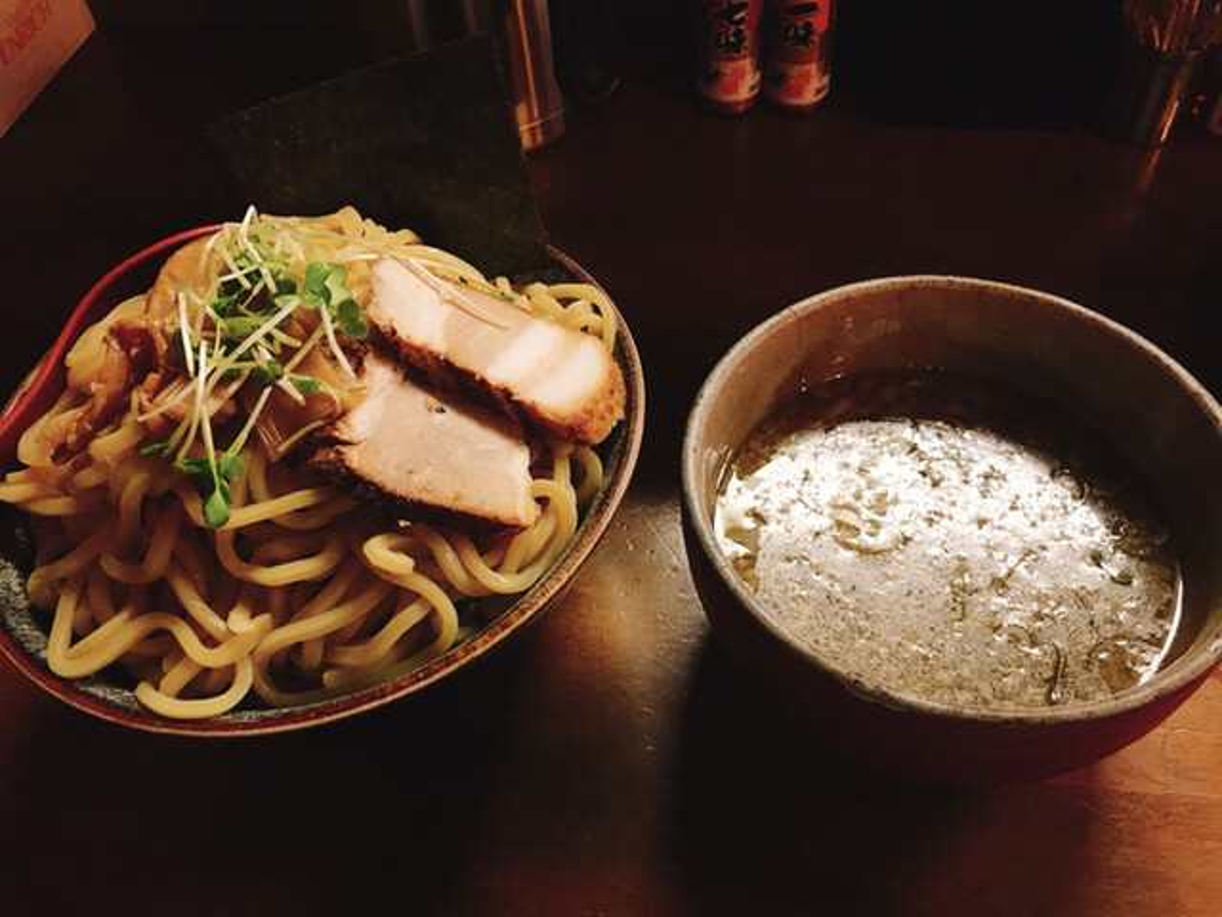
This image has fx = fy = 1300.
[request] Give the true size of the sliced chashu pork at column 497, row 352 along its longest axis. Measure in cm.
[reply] 7.5 centimetres
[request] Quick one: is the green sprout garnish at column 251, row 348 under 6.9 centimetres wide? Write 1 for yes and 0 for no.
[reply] 1
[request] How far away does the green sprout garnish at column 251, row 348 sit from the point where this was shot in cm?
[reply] 32.8 centimetres
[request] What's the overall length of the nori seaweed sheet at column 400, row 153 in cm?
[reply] 9.6 centimetres
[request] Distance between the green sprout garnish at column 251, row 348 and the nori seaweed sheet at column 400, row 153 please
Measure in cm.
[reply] 9.2 centimetres
